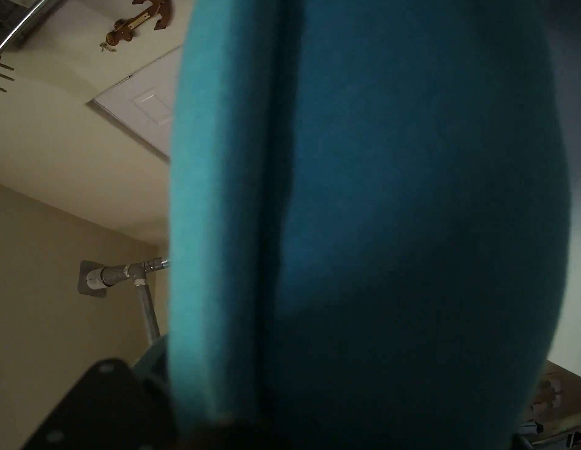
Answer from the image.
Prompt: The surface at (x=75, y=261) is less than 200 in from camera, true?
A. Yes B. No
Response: A.

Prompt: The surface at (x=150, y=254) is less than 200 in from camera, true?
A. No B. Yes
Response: B.

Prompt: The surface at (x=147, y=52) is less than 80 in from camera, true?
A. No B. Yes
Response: B.

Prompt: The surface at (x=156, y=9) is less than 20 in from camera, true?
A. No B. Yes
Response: A.

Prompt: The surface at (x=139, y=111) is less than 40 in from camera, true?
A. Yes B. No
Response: B.

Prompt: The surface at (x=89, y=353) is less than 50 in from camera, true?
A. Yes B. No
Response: B.

